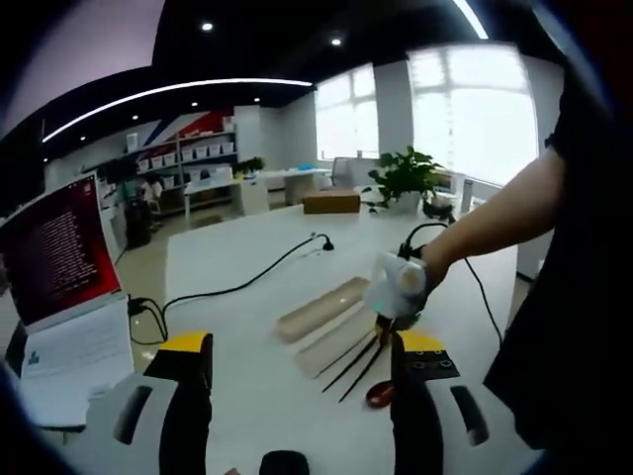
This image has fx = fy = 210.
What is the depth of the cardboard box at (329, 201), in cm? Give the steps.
True size ≈ 29.6 cm
Endpoints: (303, 201), (359, 201)
Apparent size = 359 - 303 = 56 px
Distance from the camera = focal length * true size / apparent size = 210 * 29.6 / 56 = 111.0 cm
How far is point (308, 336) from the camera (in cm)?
36.9
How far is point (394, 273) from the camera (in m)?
0.215
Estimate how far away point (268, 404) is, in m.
0.237
